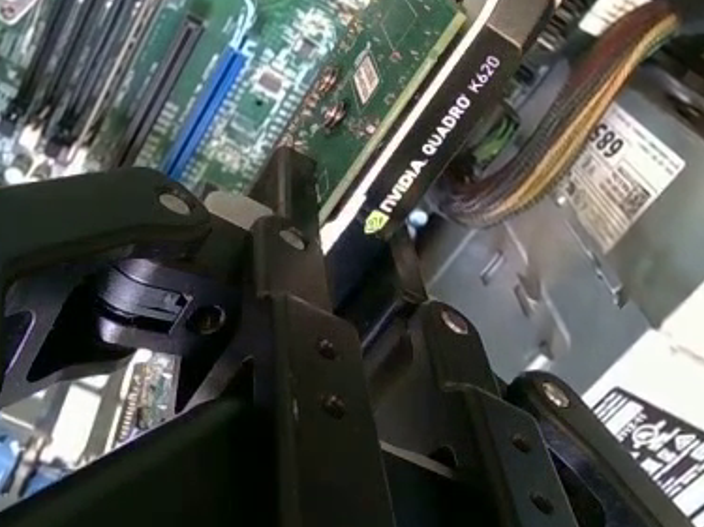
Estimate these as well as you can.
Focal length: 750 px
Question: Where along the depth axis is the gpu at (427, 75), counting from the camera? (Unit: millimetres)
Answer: 121 mm

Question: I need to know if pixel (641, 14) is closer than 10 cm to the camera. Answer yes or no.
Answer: No

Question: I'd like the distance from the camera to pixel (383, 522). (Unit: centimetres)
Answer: 7.1 cm

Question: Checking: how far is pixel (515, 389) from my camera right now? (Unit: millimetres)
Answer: 121 mm

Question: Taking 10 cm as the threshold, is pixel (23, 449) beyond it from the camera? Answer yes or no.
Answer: Yes

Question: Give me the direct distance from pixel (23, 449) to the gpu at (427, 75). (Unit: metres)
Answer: 0.217 m

